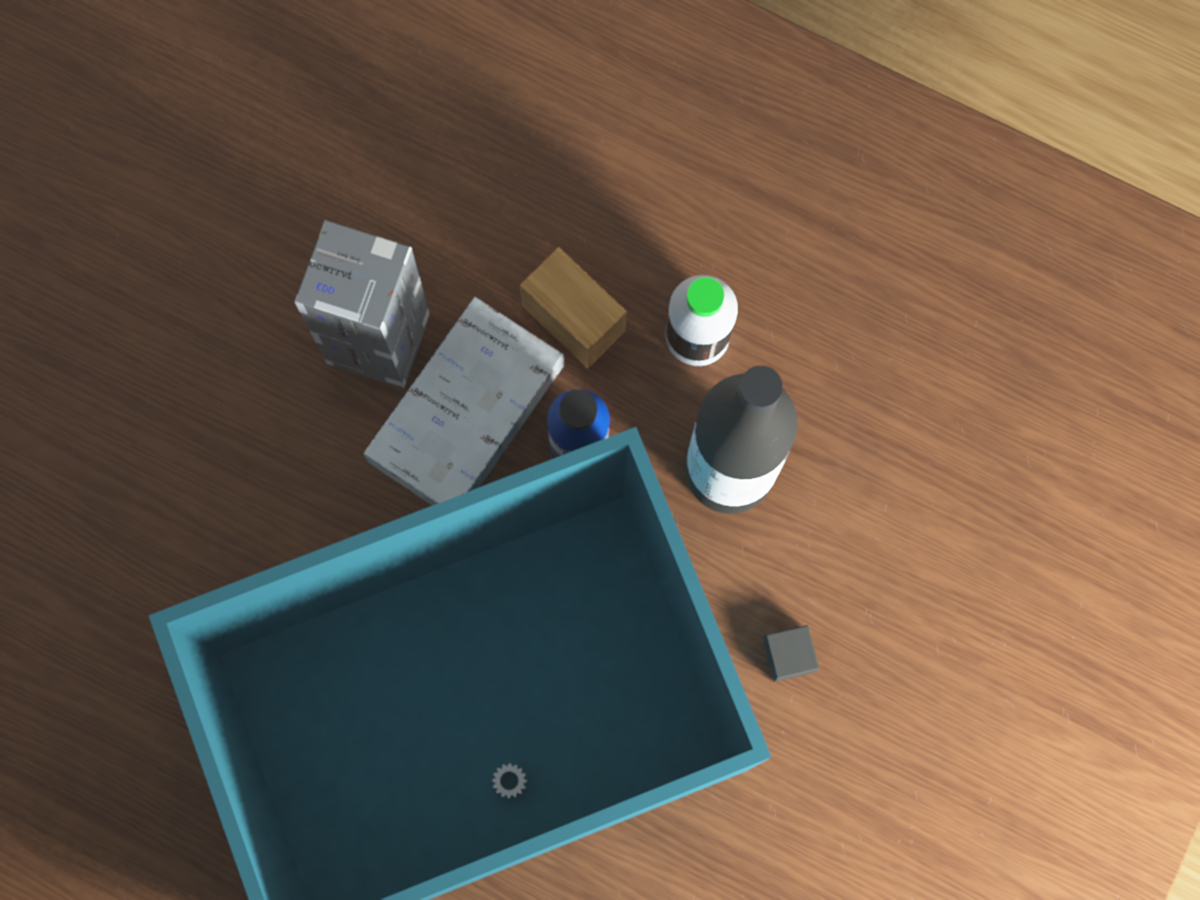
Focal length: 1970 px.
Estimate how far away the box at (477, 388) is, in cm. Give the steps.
Actual size ≈ 16.5 cm
Endpoints: (409, 488), (520, 327)
Apparent size = √((520 − 409)² + (488 − 327)²) = 196 px
Distance from the camera = focal length × actual size ÷ apparent size = 1970 × 16.5 ÷ 196 = 165.8 cm
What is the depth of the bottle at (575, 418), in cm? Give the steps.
Actual size ≈ 5.0 cm
Endpoints: (548, 429), (606, 407)
Apparent size = √((606 − 548)² + (429 − 407)²) = 62 px
Distance from the camera = focal length × actual size ÷ apparent size = 1970 × 5.0 ÷ 62 = 158.9 cm
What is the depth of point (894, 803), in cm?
161.7
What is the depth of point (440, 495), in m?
1.63
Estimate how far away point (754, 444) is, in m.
1.46
